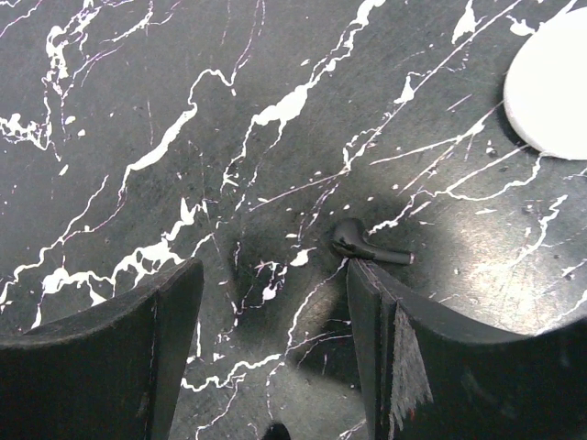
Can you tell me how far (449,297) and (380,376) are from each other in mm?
61

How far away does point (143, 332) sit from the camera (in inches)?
3.39

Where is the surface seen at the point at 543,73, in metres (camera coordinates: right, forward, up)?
(0.086, 0.123, 0.051)

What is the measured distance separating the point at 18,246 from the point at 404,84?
232 millimetres

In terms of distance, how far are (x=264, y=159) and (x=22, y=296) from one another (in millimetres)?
171

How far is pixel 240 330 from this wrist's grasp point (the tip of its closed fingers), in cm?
4.3

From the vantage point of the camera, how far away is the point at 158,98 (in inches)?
7.27

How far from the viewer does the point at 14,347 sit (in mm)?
45

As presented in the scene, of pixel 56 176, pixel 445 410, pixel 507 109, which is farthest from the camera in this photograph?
pixel 56 176

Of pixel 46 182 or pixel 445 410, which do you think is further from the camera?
pixel 46 182

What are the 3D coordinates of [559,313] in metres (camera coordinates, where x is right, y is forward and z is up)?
(0.098, 0.132, -0.033)

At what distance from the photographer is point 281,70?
0.541 ft

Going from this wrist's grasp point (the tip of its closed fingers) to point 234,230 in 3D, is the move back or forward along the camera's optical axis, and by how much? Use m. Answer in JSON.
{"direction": "forward", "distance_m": 0.022}

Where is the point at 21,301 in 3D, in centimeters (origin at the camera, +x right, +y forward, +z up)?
(-16.3, 21.3, -4.6)

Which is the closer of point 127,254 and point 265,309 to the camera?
point 265,309

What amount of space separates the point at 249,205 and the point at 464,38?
0.372 feet

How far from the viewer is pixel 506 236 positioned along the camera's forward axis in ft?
0.451

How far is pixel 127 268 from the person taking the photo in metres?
0.190

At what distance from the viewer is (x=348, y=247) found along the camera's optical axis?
0.151m

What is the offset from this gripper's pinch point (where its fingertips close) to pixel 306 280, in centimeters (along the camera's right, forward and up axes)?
(1.4, 1.1, -0.9)

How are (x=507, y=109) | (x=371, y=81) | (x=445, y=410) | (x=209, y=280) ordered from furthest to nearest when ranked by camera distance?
(x=209, y=280) > (x=371, y=81) > (x=507, y=109) > (x=445, y=410)

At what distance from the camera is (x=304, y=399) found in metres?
0.161

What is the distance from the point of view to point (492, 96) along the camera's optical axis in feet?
0.456

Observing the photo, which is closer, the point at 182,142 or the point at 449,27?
the point at 449,27

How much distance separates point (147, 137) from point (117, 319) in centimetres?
13.2

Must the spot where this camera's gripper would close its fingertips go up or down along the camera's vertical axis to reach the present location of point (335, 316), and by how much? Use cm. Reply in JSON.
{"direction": "down", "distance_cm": 2.4}

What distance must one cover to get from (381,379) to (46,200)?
0.208 m
